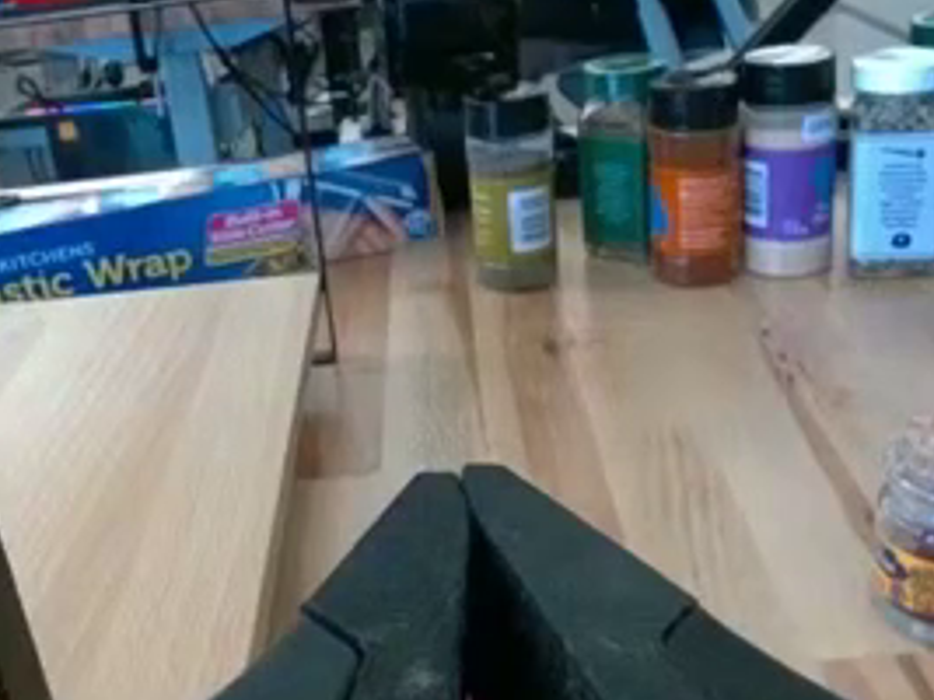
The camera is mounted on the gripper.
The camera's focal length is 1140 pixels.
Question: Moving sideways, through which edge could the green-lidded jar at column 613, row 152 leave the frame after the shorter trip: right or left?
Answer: right

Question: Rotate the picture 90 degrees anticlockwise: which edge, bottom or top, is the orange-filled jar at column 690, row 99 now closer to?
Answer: top

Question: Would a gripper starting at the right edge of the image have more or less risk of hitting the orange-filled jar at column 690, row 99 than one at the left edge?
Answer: more

